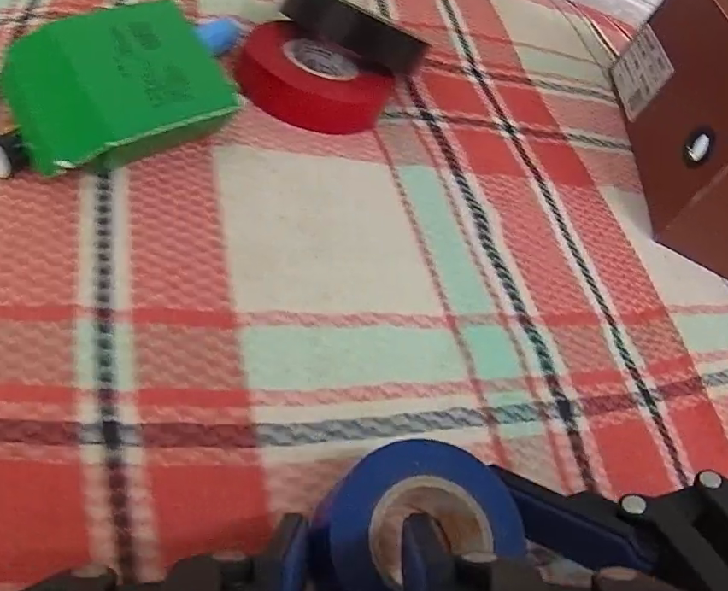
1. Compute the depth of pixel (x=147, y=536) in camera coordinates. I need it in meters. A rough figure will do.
about 0.14 meters
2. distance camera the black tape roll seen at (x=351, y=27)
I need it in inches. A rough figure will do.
about 11 inches
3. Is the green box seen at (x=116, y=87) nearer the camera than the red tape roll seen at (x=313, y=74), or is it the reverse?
the green box
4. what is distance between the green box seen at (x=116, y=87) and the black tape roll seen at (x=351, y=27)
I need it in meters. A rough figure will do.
about 0.12 meters
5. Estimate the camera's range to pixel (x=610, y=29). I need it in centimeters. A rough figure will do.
about 48 centimeters
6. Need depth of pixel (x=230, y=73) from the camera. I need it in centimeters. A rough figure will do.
about 27 centimeters
